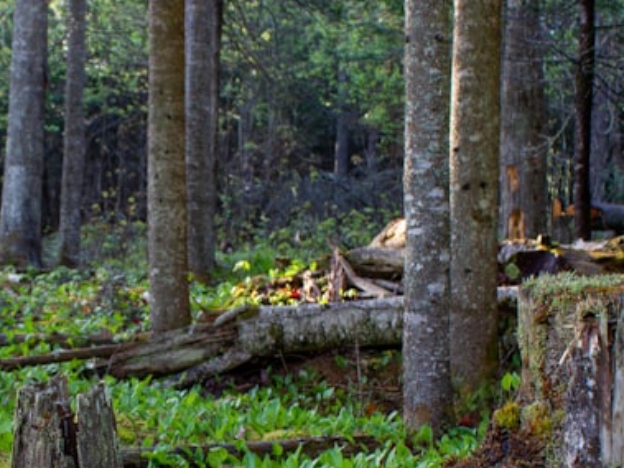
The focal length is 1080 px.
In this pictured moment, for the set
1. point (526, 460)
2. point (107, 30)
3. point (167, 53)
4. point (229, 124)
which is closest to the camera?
point (526, 460)

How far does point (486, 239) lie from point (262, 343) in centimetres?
227

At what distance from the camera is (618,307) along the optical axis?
4.53 m

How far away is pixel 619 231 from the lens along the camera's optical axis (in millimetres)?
15669

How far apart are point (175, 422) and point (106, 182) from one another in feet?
92.4

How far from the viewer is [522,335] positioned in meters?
5.23

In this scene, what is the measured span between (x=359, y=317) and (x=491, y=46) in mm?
2768

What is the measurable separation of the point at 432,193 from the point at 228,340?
8.77 feet

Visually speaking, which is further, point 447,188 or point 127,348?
point 127,348

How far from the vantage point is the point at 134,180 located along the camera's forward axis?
3248 centimetres

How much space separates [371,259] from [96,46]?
643 inches

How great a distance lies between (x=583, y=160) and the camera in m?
13.5

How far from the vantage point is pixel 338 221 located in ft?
71.3

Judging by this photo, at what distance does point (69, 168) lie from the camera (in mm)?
18026

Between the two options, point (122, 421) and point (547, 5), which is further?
point (547, 5)

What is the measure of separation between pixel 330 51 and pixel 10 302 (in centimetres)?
1775

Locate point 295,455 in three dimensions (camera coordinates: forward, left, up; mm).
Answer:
(5631, 85, -1160)

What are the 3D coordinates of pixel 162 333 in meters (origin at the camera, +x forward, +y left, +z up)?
(9.00, 1.26, -0.83)

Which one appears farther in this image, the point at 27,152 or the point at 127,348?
the point at 27,152

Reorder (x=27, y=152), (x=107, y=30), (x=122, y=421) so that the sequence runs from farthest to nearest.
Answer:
(x=107, y=30), (x=27, y=152), (x=122, y=421)

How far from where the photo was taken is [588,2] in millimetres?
13280

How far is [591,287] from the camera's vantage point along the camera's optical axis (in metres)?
4.92

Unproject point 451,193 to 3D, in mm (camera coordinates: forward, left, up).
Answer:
(7404, -906, 253)
